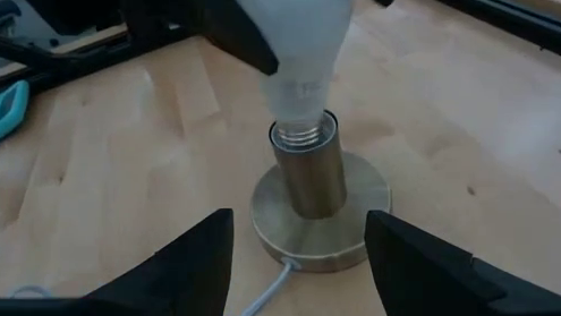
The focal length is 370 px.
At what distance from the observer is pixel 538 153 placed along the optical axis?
0.27 metres

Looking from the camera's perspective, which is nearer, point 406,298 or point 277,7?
point 406,298

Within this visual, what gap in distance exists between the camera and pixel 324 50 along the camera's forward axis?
0.16 meters

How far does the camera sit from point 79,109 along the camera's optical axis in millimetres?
468

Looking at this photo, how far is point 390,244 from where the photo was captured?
9.4cm

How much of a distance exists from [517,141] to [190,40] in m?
0.45

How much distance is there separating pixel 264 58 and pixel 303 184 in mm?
101

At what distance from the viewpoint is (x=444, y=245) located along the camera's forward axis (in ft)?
0.28

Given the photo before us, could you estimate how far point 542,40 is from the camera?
13.86 inches

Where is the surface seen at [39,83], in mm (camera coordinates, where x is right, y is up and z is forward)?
(-357, 111, 522)

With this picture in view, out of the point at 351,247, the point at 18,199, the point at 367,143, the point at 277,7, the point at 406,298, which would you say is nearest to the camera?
the point at 406,298

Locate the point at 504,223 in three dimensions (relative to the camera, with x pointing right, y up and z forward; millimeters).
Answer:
(138, -41, 233)

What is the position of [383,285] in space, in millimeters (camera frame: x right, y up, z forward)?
(27, -34, 98)

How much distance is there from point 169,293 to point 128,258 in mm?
240

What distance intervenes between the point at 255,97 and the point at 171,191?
0.14 m

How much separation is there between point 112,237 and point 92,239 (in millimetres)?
19

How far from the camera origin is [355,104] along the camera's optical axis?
1.154 feet

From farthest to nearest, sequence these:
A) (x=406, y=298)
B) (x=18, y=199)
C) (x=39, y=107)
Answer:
1. (x=39, y=107)
2. (x=18, y=199)
3. (x=406, y=298)

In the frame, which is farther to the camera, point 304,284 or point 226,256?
point 304,284

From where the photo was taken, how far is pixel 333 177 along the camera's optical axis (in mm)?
227

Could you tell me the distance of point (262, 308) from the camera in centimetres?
22.3

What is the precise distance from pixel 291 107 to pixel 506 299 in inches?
5.46

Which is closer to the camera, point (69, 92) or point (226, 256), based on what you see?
point (226, 256)
